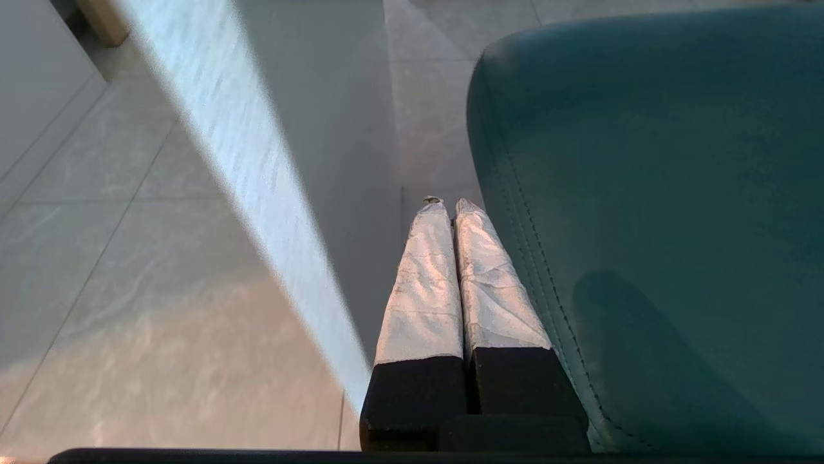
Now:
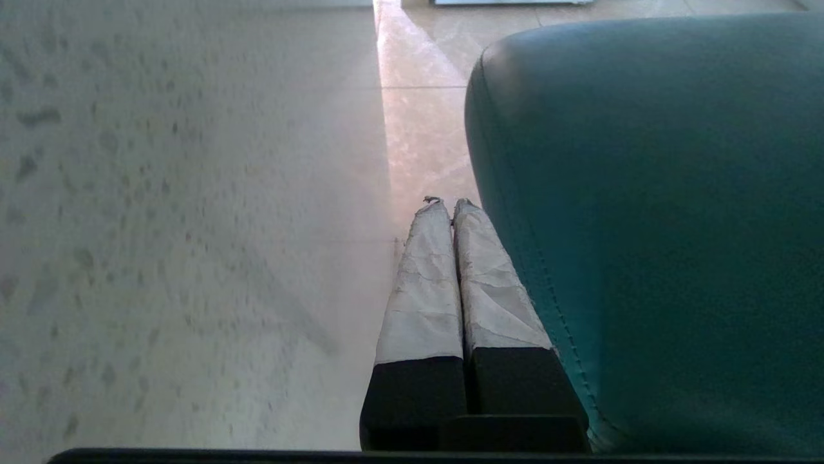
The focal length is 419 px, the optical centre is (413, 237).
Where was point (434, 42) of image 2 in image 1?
[433, 21]
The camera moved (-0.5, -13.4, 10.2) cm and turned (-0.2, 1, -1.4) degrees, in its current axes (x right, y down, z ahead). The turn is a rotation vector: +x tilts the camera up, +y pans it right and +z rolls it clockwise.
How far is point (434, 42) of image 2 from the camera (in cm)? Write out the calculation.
Same point in image 1: (433, 21)
Lens distortion: small
Corrected for the turn = (433, 21) rotated by (0.2, -1, 1.4) degrees = (431, 20)
Disparity in y = 20 - 42 = -22 px
Pixels from centre = 20 - 237 = -217 px
Depth = (focal length * move down - pixels from centre * move ahead) / disparity = (419 * (-13.4) - (-217) * 10.2) / (-22) = (-5614.6 - (-2213.4)) / (-22) = -3401.2 / (-22) = 154.6 cm
